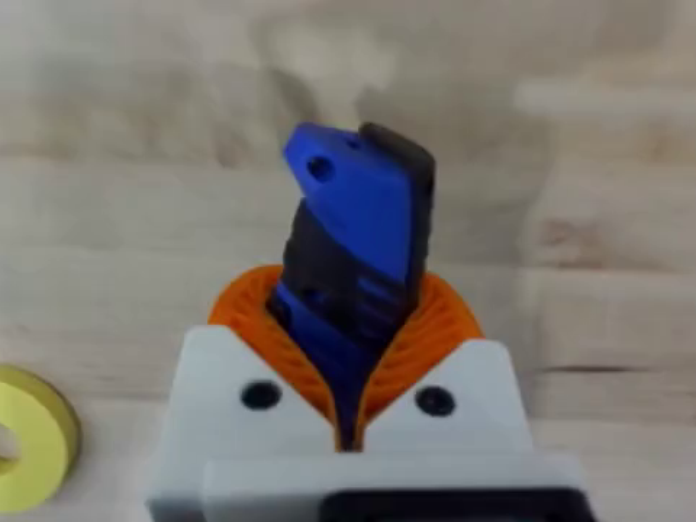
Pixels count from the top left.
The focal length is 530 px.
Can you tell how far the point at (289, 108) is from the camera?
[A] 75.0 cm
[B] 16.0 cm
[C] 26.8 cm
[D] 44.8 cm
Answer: [C]
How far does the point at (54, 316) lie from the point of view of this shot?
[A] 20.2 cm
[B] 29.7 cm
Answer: [B]
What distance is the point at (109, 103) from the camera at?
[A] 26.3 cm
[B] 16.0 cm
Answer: [A]
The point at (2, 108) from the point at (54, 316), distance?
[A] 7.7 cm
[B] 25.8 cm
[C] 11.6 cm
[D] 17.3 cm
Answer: [C]
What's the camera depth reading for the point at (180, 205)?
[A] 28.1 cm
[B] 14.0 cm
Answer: [A]
